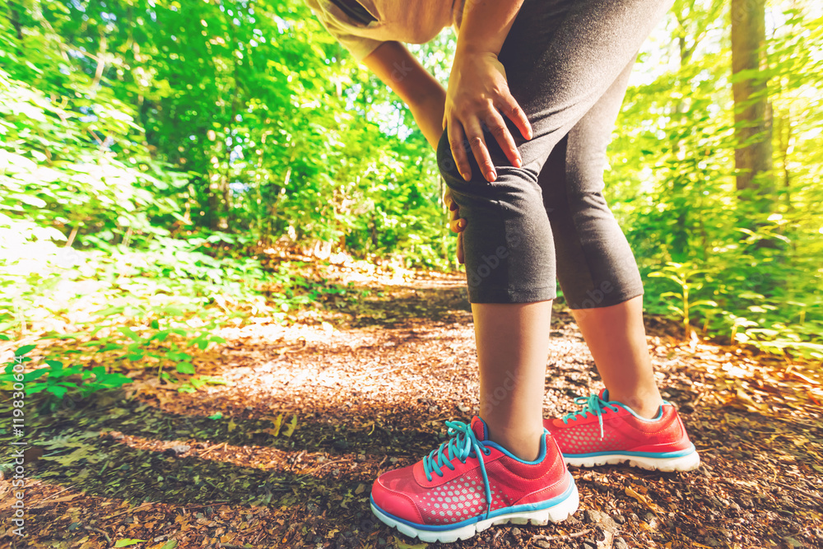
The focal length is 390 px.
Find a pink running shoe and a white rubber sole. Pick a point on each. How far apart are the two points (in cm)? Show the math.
Pink running shoe: pixel (473, 487), depth ~ 47.9 cm
White rubber sole: pixel (483, 525), depth ~ 47.2 cm
Gap in the image plane ~ 4.4 cm
Depth gap = 47.9 - 47.2 = 0.7 cm
Straight-line distance = sqrt(gap in the image plane**2 + depth gap**2) = sqrt(4.4**2 + 0.7**2) = 4.5 cm
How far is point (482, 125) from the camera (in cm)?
44.2
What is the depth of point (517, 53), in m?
0.457
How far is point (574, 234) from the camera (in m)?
0.585
